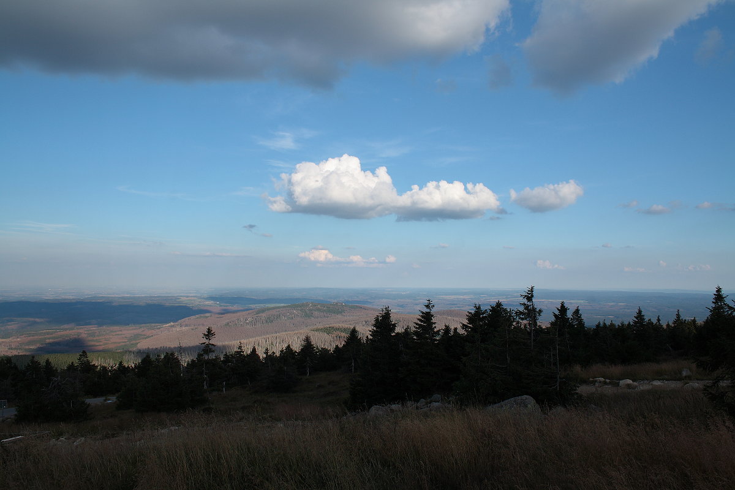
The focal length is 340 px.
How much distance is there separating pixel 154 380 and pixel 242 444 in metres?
25.9

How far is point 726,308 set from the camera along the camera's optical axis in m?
7.16

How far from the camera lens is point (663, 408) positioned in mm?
7547

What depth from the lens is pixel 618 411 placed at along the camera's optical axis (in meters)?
7.88

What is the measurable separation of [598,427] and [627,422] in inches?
74.8

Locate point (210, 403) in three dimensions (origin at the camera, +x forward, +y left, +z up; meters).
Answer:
(28.50, 13.26, -13.36)

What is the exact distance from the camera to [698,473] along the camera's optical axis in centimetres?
396

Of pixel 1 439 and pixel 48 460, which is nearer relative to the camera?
pixel 48 460

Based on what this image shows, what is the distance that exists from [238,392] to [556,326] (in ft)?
129

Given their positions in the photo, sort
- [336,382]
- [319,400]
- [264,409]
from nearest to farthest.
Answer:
[264,409]
[319,400]
[336,382]

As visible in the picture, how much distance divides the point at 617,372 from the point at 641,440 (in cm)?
1557

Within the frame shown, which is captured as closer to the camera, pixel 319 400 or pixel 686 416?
pixel 686 416

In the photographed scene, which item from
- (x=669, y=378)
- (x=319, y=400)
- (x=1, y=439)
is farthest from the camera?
(x=319, y=400)

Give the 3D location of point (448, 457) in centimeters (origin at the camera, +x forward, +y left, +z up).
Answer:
(511, -122, -321)

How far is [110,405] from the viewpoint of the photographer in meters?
33.6

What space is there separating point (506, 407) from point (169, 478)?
7352 mm

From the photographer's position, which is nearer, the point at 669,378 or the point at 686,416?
the point at 686,416

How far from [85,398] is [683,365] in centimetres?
5901

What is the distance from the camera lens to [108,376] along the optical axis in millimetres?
48375

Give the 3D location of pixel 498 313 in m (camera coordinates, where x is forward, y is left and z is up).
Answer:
(20.38, -7.89, -4.12)

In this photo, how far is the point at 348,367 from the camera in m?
44.1

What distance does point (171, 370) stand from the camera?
27.9 meters

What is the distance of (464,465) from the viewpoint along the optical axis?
16.3 ft
